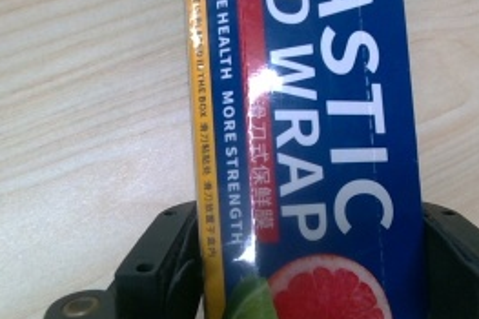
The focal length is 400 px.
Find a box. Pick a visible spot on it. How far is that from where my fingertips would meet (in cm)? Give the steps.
Where the fingertips would meet: pixel (301, 232), depth ~ 11.4 cm
Box: pixel (312, 219), depth ~ 7.9 cm
Ahead = object depth - fingertip depth = 7.9 - 11.4 = -3.5 cm
Right of the fingertips ~ -0.1 cm
Down from the fingertips ~ -0.5 cm
Distance = sqrt(ahead**2 + right**2 + down**2) = sqrt((-3.5)**2 + (-0.1)**2 + (-0.5)**2) = 3.5 cm
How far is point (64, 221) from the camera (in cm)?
12.6
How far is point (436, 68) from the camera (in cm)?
15.0
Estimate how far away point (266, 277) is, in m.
0.076
